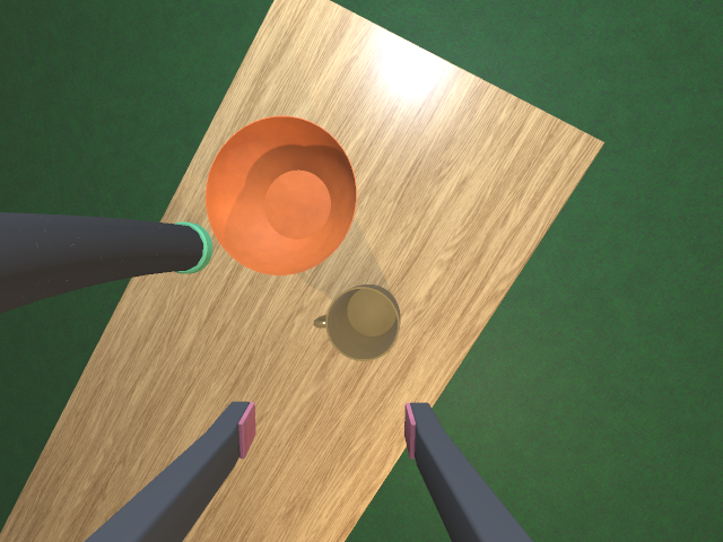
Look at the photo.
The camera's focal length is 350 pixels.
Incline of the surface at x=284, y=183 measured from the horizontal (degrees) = 0°
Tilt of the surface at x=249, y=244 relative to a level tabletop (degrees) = 54°
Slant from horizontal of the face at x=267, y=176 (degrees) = 43°
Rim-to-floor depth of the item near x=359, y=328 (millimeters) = 108 mm
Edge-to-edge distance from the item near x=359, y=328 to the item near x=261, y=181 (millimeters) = 53 mm
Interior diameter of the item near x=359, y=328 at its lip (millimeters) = 94 mm
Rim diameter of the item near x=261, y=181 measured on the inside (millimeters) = 226 mm
